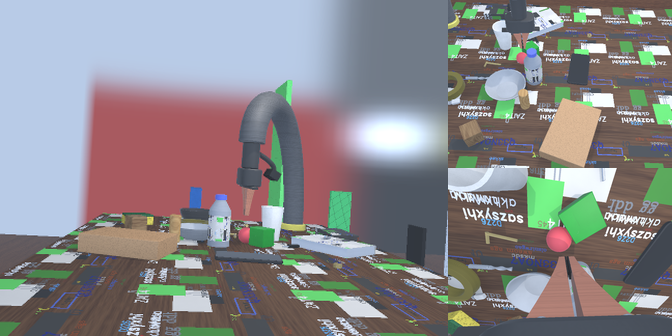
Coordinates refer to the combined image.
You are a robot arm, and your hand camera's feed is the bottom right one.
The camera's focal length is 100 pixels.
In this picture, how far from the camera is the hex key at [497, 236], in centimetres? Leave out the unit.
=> 17.7
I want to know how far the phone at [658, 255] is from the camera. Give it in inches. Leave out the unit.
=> 7.6
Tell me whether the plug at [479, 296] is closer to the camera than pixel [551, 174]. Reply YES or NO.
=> NO.
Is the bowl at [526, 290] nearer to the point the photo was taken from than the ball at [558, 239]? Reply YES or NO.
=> NO.
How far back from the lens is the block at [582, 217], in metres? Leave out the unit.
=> 0.124
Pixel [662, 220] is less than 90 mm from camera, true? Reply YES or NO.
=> NO.
